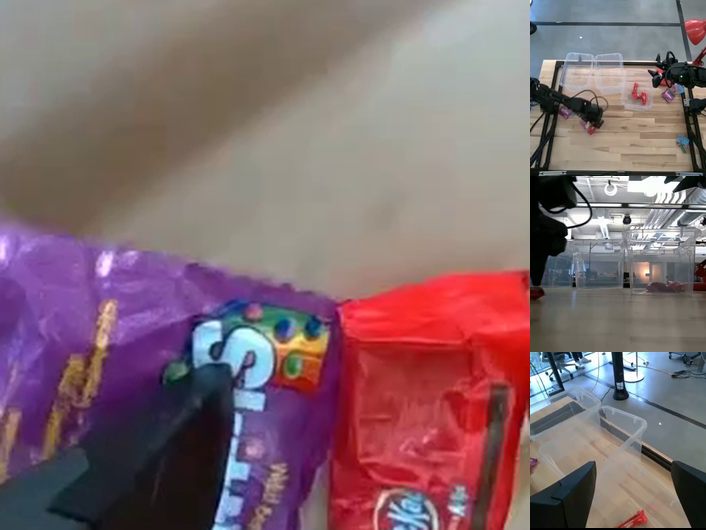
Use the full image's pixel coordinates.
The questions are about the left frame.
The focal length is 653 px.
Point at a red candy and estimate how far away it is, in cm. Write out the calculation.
Position in the image: (426, 456)
Endpoints: (334, 448), (518, 459)
Span in the image = √((518 − 334)² + (459 − 448)²) = 184 px
Actual span ≈ 3.1 cm
Depth = focal length × actual span / span in the image = 653 × 3.1 / 184 = 11.0 cm
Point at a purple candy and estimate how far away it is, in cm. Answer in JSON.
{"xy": [77, 406], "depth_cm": 10.0}
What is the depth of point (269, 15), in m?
0.099
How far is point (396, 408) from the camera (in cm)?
10.4
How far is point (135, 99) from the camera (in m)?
0.099
